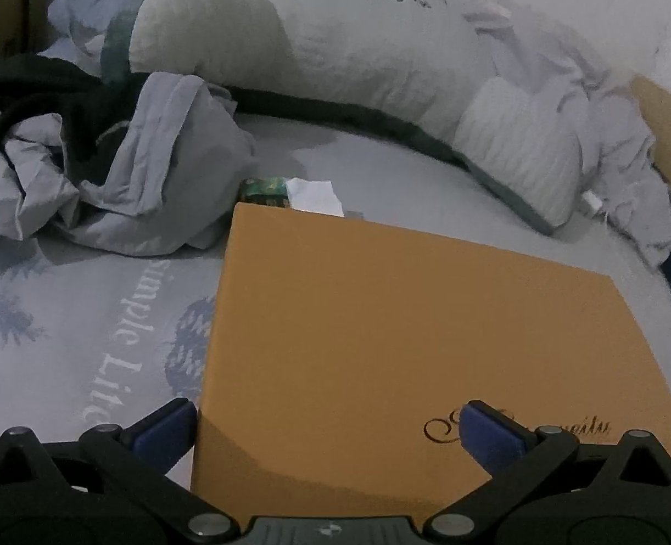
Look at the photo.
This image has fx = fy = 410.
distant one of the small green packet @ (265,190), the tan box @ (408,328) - The small green packet
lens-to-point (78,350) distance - 25.4 cm
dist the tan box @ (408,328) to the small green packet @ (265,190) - 24.7 cm
